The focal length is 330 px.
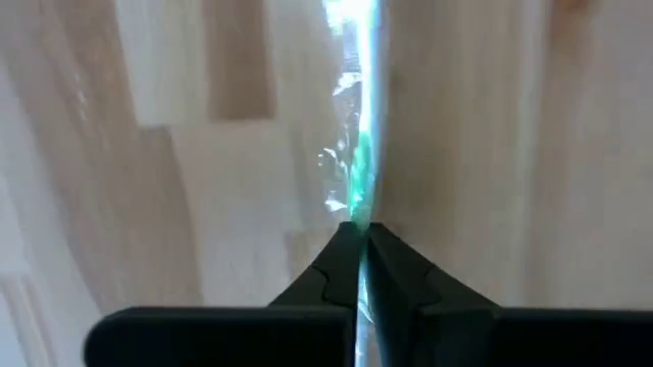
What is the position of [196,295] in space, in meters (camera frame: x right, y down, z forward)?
(-0.048, 0.039, 0.118)

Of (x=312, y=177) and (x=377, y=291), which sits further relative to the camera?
(x=312, y=177)

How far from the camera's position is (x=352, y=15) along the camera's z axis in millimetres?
102

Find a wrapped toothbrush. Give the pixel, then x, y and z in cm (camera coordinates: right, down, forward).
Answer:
(359, 153), at (1.0, -1.1, 11.2)

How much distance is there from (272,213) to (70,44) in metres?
0.08

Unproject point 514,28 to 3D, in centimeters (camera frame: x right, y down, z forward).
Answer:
(6.1, -5.2, 10.6)

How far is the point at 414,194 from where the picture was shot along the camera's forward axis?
0.12 metres

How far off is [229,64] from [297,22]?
2.5cm

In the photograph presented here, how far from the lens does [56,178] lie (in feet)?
0.34

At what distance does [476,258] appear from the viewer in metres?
0.12

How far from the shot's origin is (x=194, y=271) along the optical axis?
0.382 feet

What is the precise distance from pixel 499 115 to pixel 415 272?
0.07m

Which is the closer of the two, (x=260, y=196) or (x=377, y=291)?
(x=377, y=291)

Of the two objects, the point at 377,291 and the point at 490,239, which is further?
the point at 490,239

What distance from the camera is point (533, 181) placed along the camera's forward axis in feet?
0.39

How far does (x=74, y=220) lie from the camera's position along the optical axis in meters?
0.11

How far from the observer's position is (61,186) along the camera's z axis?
0.11 meters

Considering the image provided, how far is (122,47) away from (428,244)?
0.12 m
